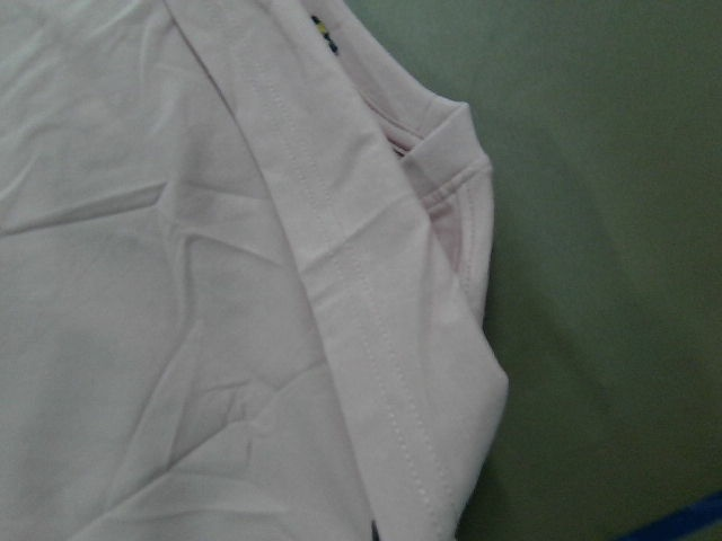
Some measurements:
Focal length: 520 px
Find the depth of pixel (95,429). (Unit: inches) 8.3in.
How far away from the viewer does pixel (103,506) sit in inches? 8.1in.
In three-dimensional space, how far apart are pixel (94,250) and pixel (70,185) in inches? 1.1in.
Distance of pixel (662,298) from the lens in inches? 7.4in.
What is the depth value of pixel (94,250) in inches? 8.2in.
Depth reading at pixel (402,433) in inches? 6.0in.
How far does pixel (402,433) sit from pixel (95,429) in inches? 5.3in.
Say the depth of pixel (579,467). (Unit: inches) 7.5in.
